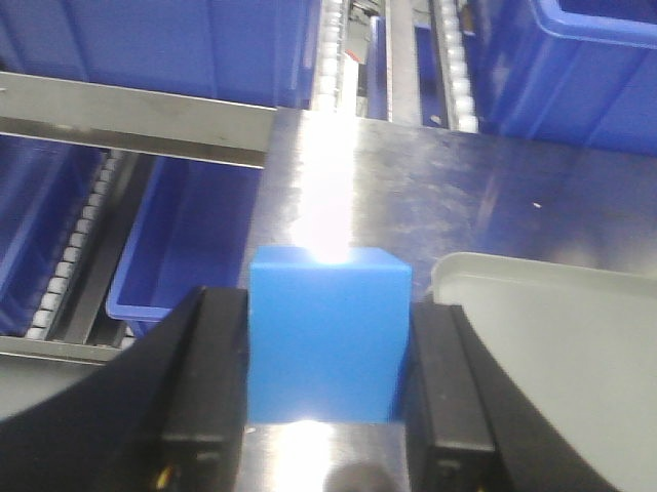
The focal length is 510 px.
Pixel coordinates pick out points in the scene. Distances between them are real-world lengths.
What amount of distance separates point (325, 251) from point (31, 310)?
99.7 centimetres

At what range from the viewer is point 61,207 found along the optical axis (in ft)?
3.287

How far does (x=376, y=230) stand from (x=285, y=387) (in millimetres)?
325

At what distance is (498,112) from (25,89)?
51.4 centimetres

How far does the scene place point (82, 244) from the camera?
1051mm

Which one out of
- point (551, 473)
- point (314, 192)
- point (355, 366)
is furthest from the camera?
point (314, 192)

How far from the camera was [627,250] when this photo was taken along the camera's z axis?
444mm

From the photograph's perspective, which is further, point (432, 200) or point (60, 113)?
point (60, 113)

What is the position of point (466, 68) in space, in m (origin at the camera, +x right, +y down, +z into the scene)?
(0.197, -0.207, 0.676)

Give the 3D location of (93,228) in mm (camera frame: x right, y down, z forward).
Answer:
(-473, 7, 1085)

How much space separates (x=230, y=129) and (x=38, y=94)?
8.17 inches

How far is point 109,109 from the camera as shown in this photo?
56.5 cm

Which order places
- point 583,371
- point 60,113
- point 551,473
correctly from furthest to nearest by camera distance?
1. point 60,113
2. point 583,371
3. point 551,473

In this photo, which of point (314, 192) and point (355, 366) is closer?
point (355, 366)

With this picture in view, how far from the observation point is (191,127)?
0.578 meters

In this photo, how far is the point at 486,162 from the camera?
1.679 feet

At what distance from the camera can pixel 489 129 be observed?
0.582 metres

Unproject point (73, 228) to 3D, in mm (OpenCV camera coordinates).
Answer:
(-508, 7, 1069)

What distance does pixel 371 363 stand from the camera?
108mm

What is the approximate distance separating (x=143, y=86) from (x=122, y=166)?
0.709m

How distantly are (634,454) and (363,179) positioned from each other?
11.22 inches

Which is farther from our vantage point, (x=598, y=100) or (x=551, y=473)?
(x=598, y=100)

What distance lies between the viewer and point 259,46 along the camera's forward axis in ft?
1.624
